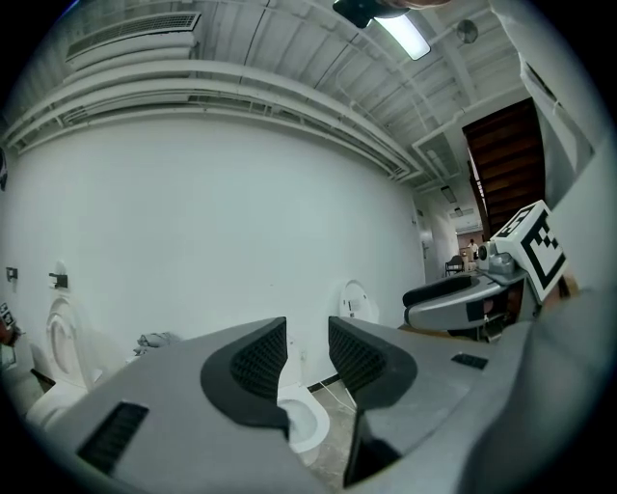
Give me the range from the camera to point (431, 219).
2.91 meters
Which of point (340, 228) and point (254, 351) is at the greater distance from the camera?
point (340, 228)
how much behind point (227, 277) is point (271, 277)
0.14 meters
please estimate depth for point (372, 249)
1.60 meters
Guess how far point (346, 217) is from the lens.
1.48 meters
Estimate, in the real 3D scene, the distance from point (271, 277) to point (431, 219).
3.89 meters
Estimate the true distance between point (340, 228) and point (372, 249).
0.51 meters
